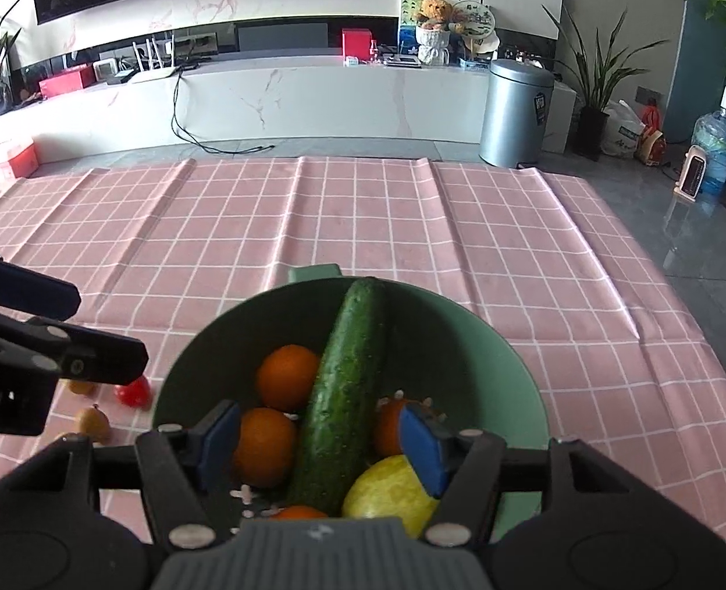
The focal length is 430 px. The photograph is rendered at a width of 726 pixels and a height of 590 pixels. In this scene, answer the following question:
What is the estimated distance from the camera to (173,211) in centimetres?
48.0

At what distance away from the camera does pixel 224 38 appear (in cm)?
161.9

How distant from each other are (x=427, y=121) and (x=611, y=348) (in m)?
1.509

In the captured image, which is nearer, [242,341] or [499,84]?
[242,341]

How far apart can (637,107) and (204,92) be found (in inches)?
81.83

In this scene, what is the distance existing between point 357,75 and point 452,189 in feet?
4.021

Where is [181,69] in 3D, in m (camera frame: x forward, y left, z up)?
(1.533, 0.735, 0.953)

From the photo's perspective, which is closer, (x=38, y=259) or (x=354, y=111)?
(x=38, y=259)

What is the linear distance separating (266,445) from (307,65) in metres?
1.633

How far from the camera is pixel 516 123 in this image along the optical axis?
142.4cm

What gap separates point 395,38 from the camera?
5.465ft

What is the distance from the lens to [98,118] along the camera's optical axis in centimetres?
151.7

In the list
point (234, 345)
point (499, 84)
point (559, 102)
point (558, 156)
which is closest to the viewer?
point (234, 345)

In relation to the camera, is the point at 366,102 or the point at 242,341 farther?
the point at 366,102

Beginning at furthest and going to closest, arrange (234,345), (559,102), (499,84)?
(559,102)
(499,84)
(234,345)

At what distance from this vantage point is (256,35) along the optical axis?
5.390ft

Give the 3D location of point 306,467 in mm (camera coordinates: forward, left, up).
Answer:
(217, 29, -91)

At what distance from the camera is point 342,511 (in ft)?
0.659

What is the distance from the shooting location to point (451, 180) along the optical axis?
556mm

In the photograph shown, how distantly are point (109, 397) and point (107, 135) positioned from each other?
69.25 inches

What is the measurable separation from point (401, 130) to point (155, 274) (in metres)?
1.486

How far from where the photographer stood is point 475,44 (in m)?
1.581

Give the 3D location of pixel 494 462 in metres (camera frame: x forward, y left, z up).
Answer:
(0.081, -0.027, -0.033)
